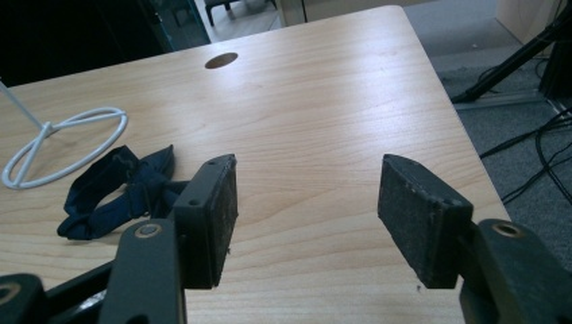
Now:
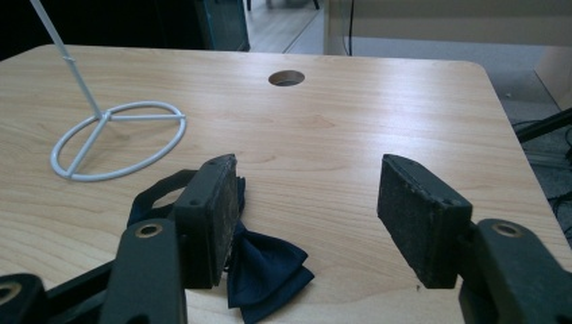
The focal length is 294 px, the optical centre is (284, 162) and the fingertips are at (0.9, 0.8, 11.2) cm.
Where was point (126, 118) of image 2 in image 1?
[67, 124]
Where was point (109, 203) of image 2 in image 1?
[55, 198]
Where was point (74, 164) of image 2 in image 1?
[20, 174]
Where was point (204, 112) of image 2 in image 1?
[144, 106]
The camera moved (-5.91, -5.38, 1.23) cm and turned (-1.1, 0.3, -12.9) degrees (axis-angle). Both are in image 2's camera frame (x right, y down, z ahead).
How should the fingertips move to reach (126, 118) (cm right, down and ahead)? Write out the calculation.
Match in image 1: (67, 124)
Lens distortion: small
Corrected for the turn = (67, 124) rotated by (1.1, -0.3, 12.9) degrees = (78, 70)
Disparity in x = 78 - 126 = -48 px
Pixels from centre = 78 - 284 = -206 px
Depth = (focal length × move right - pixels from centre × move ahead) / disparity = (294 × (-5.91) - (-206) × 1.23) / (-48) = (-1737.54 - (-253.38)) / (-48) = -1484.16 / (-48) = 30.9 cm
Right of the camera ≈ -16.7 cm
Down from the camera ≈ -4.7 cm
Offset = (right, down, depth) - fingertips = (-16.7, -4.7, 30.9) - (0.9, 0.8, 11.2) = (-17.6, -5.5, 19.7) cm
Is that point where the fingertips would close? no
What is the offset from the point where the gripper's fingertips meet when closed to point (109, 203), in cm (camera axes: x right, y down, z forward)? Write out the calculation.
Match in image 1: (55, 198)
Lens distortion: small
Corrected for the turn = (55, 198) rotated by (1.1, -0.3, 12.9) degrees = (51, 140)
Disparity in y = 140 - 203 = -63 px
Pixels from centre = 140 - 162 = -22 px
Depth = (focal length × move down - pixels from centre × move ahead) / disparity = (294 × (-5.38) - (-22) × 1.23) / (-63) = (-1581.72 - (-27.06)) / (-63) = -1554.66 / (-63) = 24.7 cm
Right of the camera ≈ -14.9 cm
Down from the camera ≈ 3.4 cm
Offset = (right, down, depth) - fingertips = (-14.9, 3.4, 24.7) - (0.9, 0.8, 11.2) = (-15.8, 2.6, 13.5) cm
Is that point where the fingertips would close? no
